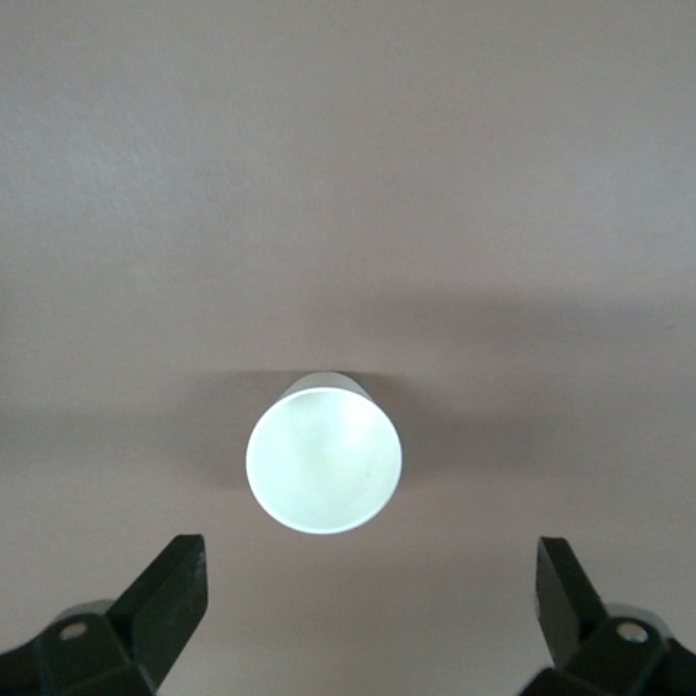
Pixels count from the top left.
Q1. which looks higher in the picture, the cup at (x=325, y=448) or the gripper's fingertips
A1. the cup at (x=325, y=448)

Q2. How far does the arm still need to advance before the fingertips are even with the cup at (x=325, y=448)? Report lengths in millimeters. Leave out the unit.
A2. 192

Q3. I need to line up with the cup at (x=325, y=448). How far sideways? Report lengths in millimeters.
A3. left: 41

